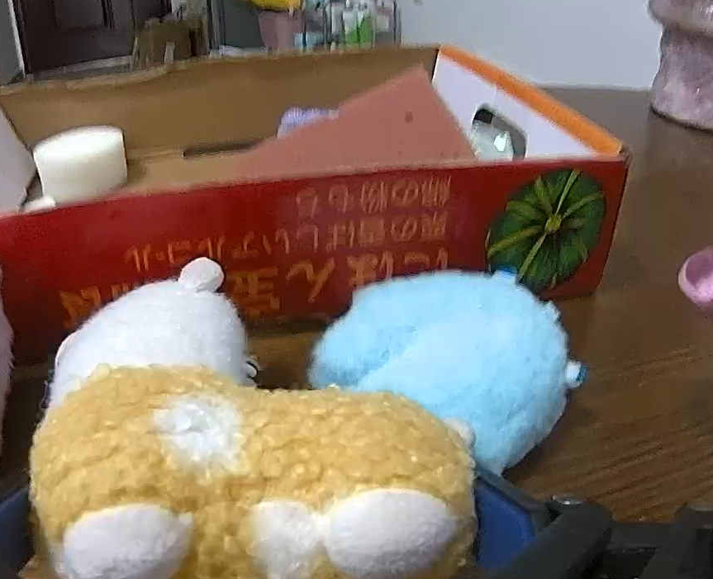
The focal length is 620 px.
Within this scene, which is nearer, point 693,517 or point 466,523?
point 693,517

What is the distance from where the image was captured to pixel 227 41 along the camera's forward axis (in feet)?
9.35

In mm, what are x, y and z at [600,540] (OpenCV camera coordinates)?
(40, 39, 88)

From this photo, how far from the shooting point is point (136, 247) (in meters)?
0.21

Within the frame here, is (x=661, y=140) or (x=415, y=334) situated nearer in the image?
(x=415, y=334)

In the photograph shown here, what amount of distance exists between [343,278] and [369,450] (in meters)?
0.13

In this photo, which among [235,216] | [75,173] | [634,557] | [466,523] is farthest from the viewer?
[75,173]

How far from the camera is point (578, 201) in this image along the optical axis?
24.6cm

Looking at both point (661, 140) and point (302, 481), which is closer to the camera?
point (302, 481)

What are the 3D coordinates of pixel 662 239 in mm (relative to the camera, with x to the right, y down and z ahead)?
(183, -31, 335)

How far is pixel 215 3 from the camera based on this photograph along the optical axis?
8.884ft

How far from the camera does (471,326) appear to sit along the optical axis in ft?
0.64

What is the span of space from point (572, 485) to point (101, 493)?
15.2 cm

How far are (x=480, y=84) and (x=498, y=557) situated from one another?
1.052 ft

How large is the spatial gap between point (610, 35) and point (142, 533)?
1.12 metres

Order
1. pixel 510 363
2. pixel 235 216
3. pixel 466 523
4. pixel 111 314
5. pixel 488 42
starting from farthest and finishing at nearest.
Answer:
pixel 488 42, pixel 235 216, pixel 510 363, pixel 111 314, pixel 466 523

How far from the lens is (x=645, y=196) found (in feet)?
1.26

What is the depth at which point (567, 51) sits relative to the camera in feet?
3.65

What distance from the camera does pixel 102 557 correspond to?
93 millimetres

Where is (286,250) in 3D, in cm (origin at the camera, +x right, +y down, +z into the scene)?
(-2.6, -1.4, 22.7)

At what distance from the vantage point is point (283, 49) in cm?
250.9

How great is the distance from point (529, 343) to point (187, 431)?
0.12m

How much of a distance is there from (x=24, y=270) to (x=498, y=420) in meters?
0.17
